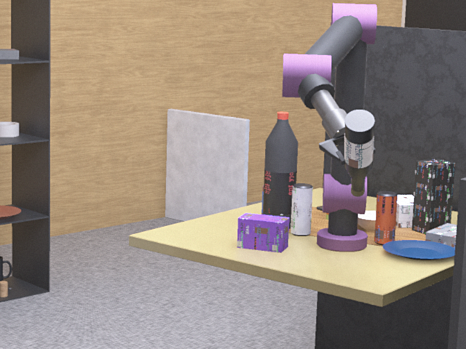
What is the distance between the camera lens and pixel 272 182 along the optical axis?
2957mm

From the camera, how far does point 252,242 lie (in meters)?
2.754

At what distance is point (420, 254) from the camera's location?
8.999 ft

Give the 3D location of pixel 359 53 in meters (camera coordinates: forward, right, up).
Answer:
(2.698, 0.308, 0.296)

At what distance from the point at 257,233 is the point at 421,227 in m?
0.507

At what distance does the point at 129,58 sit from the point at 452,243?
3066mm

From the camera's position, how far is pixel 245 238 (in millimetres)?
2758

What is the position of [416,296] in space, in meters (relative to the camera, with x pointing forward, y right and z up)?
(3.435, 0.571, -0.379)

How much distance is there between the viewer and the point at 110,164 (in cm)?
560.3

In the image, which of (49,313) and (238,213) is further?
(49,313)

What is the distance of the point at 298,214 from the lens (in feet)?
9.493

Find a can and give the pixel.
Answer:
(301, 209)

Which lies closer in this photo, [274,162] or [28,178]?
[274,162]

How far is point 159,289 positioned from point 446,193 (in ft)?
6.236

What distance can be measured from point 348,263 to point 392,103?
0.886 metres

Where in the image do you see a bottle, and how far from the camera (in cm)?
(358, 148), 225.9 cm

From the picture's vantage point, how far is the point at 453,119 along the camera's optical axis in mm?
3282

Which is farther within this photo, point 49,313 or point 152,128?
point 152,128

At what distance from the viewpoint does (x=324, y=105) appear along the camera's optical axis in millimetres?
2401
